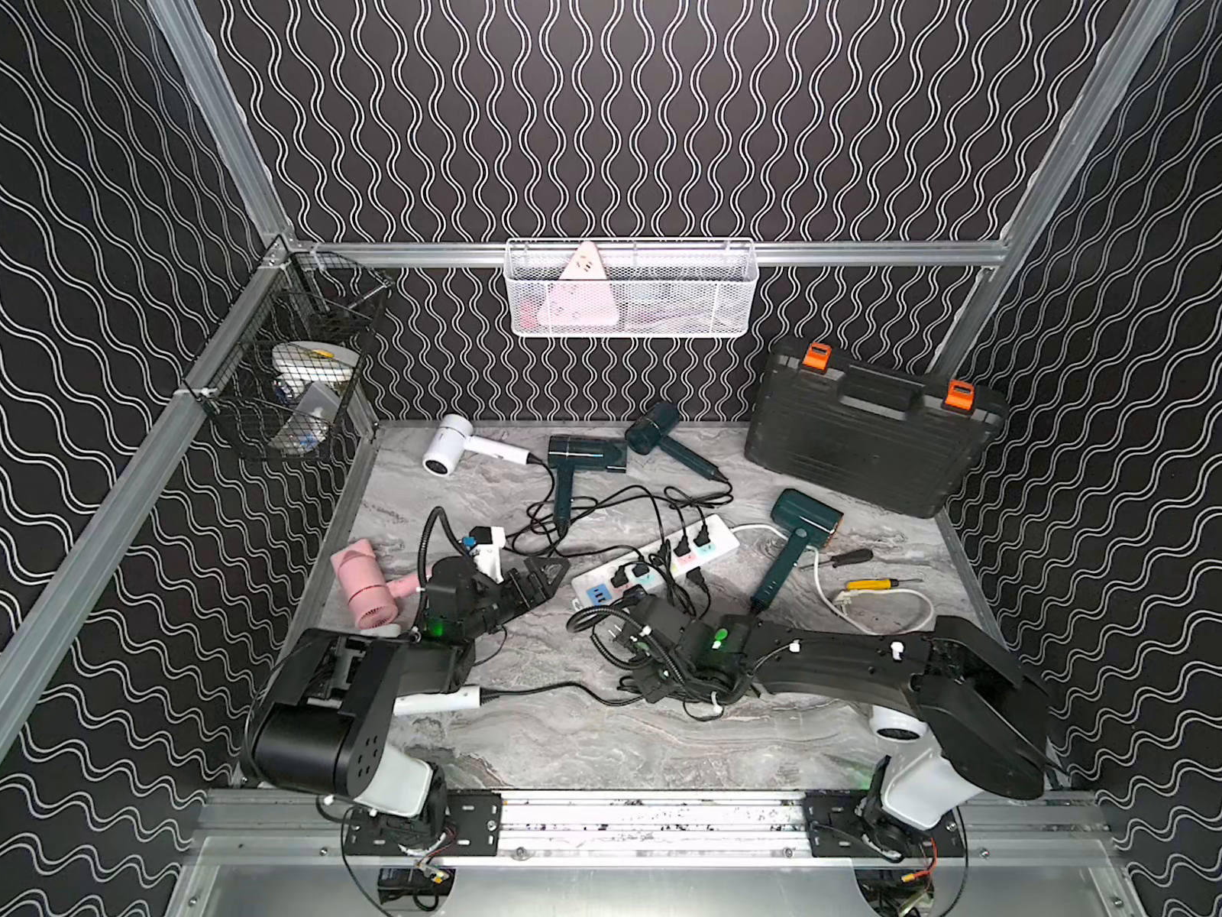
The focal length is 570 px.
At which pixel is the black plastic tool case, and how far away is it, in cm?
(906, 443), 94.7 cm
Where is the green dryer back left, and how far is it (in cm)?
(567, 453), 110.9 cm
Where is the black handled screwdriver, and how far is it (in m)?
(862, 554), 1.021 m
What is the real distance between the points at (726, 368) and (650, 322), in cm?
30.3
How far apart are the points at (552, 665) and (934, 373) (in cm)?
92.7
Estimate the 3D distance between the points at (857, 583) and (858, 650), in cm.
50.7
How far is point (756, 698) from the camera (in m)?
0.595
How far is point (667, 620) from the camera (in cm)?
66.4
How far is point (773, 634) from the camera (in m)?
0.593
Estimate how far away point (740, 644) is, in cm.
60.7
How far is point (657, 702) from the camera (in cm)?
75.2
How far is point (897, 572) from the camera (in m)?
1.009
